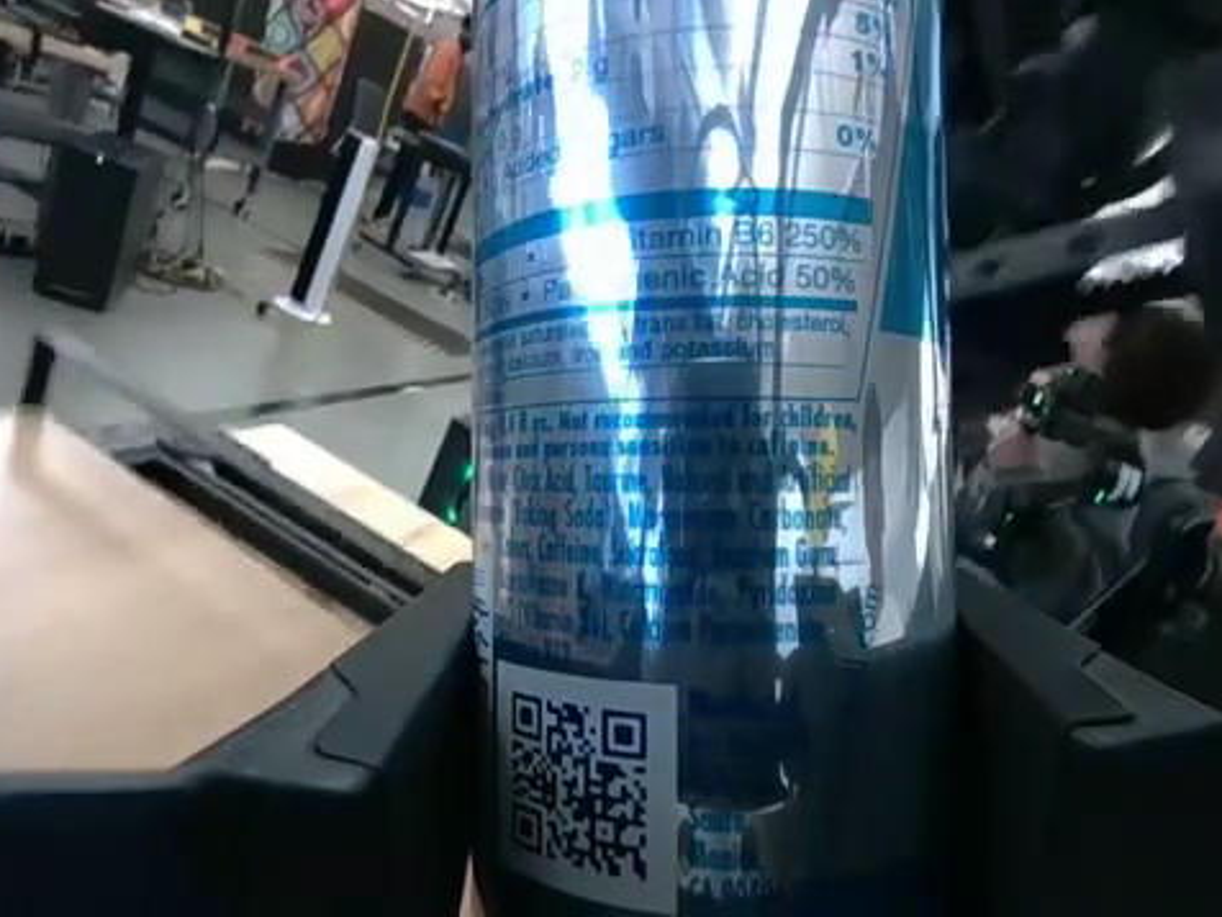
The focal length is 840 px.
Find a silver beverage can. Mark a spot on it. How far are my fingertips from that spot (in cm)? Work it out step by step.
Where the fingertips would meet: pixel (670, 607), depth ≈ 11.0 cm
Silver beverage can: pixel (717, 543), depth ≈ 7.2 cm
Ahead = object depth - fingertip depth = 7.2 - 11.0 = -3.8 cm
Right of the fingertips ≈ 0.1 cm
Down from the fingertips ≈ -1.2 cm
Straight-line distance = √(ahead² + right² + down²) = √((-3.8)² + 0.1² + (-1.2)²) = 4.0 cm
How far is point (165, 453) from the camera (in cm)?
61.8
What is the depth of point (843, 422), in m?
0.07
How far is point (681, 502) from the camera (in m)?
0.07
